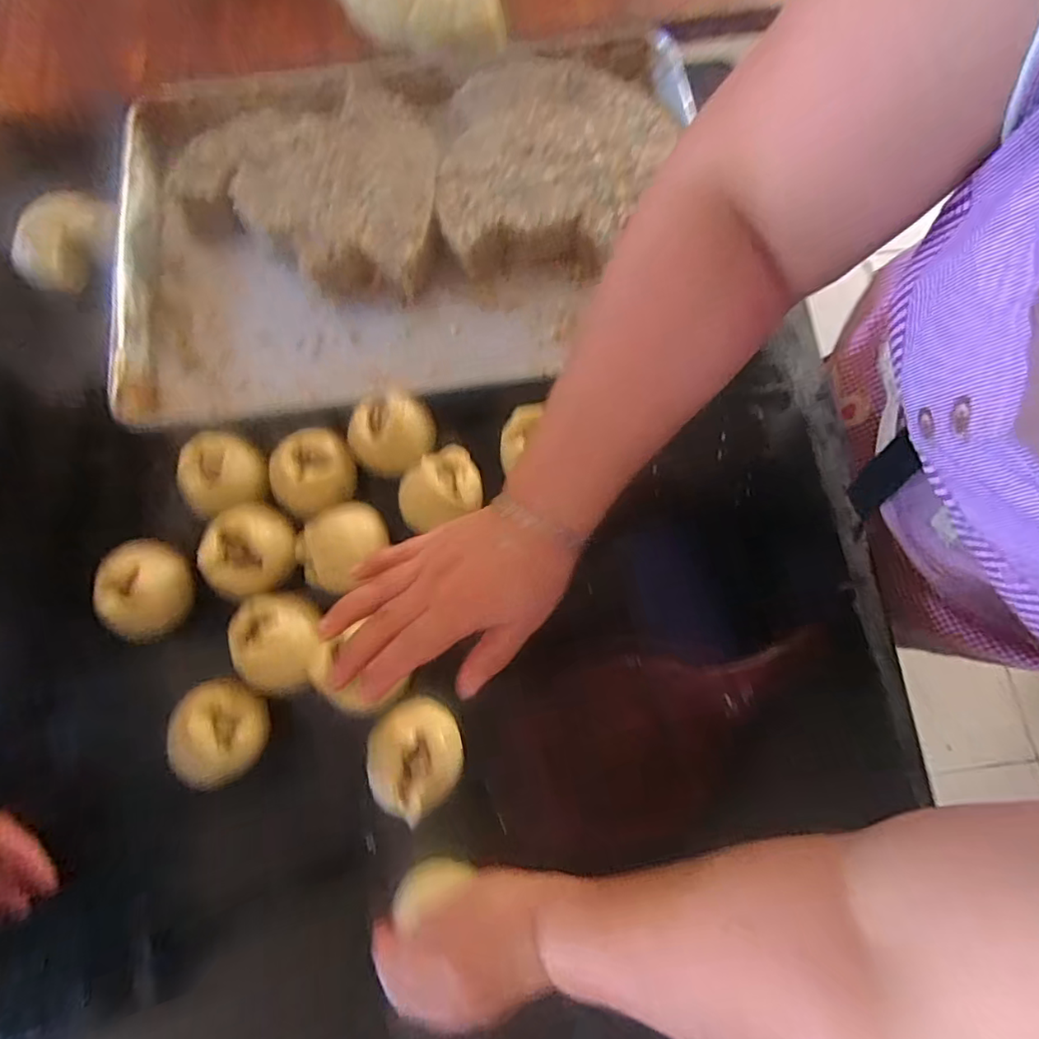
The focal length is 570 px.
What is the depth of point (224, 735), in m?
0.433
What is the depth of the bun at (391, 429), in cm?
52.0
